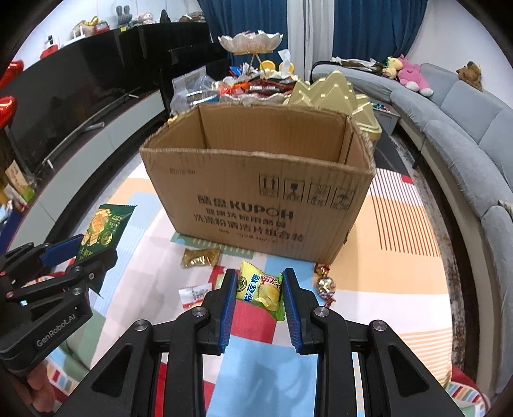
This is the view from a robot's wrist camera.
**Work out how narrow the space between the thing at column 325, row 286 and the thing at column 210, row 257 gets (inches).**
5 in

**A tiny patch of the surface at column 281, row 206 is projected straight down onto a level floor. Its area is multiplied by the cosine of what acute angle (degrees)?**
88 deg

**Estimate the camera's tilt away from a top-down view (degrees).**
42 deg

